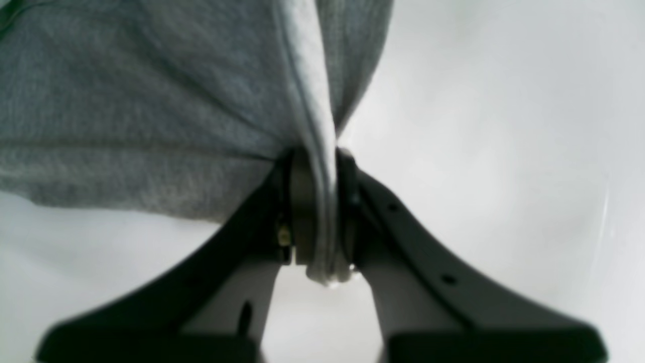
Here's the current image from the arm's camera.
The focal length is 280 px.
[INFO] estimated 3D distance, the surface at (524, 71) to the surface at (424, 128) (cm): 6.5
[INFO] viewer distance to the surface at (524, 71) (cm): 15.8
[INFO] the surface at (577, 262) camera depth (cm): 17.4
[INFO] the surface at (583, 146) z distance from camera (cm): 16.3
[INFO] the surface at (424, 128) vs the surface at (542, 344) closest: surface at (542, 344)
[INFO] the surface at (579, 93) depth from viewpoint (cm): 15.9
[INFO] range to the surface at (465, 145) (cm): 16.4
